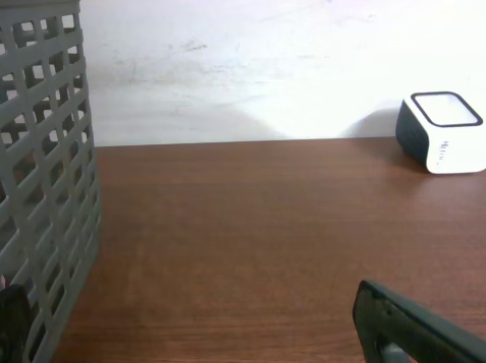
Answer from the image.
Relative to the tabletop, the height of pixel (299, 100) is 6.6 cm.
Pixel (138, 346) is 0.0 cm above the tabletop.
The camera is 24.7 cm above the tabletop.
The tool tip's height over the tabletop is 17.0 cm.
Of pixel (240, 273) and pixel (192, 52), pixel (240, 273) is lower.
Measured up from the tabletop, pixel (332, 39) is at 16.6 cm.
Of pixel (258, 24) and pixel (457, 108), pixel (258, 24) is higher.
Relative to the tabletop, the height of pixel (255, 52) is 15.2 cm.
